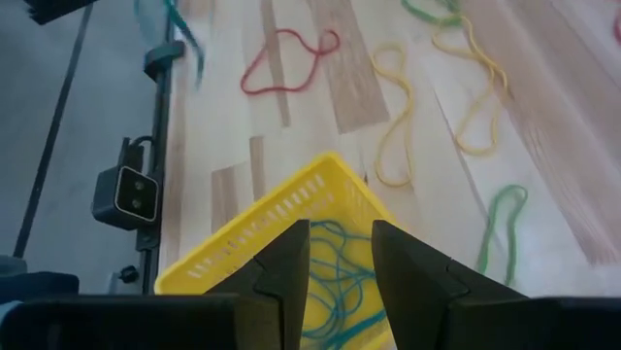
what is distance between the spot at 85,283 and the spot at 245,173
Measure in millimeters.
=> Around 1438 mm
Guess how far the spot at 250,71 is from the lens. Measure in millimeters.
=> Around 351 mm
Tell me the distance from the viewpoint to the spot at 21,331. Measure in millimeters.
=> Around 36 mm
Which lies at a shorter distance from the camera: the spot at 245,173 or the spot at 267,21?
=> The spot at 245,173
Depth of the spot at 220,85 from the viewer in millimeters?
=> Around 356 mm
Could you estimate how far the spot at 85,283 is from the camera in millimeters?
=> Around 1325 mm
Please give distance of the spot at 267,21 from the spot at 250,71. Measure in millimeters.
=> Around 76 mm
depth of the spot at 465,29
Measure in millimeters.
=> Around 293 mm
